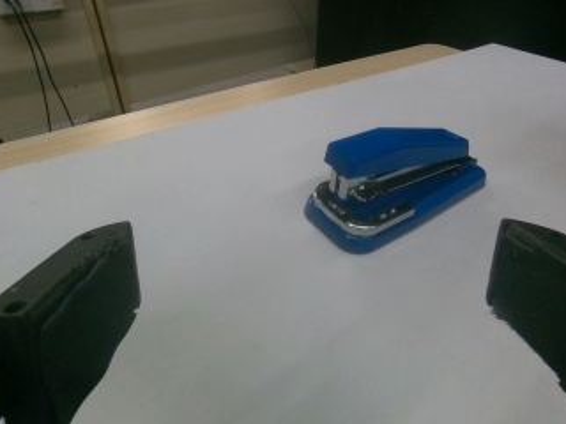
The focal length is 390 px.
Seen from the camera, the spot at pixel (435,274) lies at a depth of 21.7 cm.
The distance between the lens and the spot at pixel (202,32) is 141.3 cm.
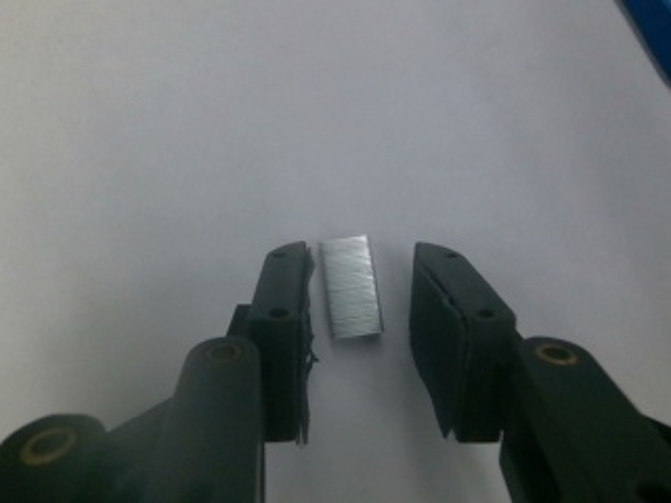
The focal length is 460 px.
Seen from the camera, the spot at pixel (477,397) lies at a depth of 7.2 cm.
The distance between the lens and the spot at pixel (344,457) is 11.2 cm.
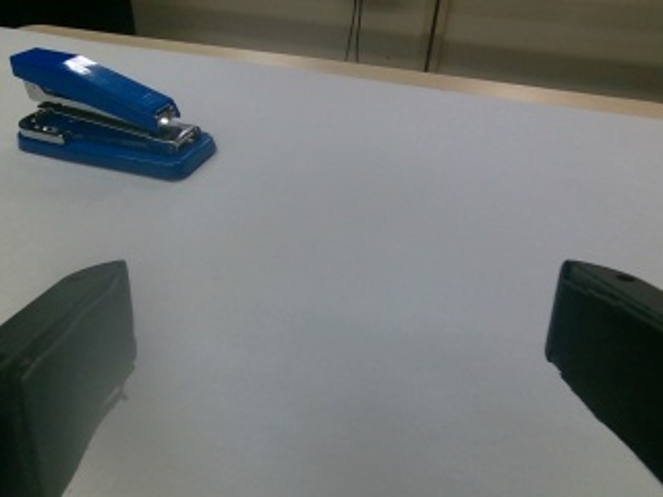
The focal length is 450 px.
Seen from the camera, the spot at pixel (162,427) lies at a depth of 14.9 cm.
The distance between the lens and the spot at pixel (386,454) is 14.7 cm.
